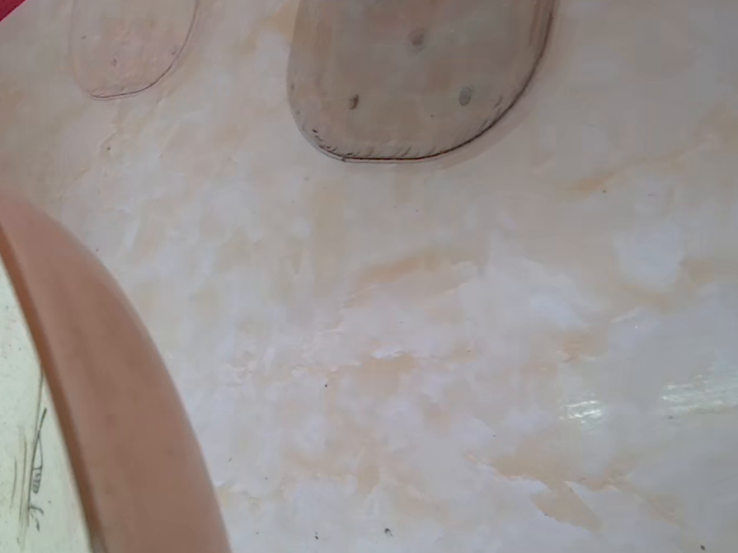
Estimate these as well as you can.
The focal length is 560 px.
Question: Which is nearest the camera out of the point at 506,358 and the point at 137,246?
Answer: The point at 506,358

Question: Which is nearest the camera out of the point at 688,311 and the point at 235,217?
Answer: The point at 688,311

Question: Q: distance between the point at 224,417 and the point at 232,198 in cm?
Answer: Around 14.4 cm

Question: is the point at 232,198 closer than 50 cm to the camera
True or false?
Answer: True

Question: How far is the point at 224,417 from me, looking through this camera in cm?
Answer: Around 36.5 cm

